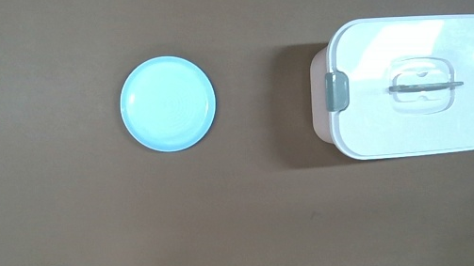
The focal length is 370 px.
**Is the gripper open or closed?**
The gripper isn't visible in this photo, so I can't tell.

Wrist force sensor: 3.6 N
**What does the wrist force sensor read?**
The wrist force sensor reads 3.6 N.

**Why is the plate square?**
It isn't; it's round.

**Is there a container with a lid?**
Yes, there is.

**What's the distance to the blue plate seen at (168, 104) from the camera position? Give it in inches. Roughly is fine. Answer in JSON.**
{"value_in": 29}

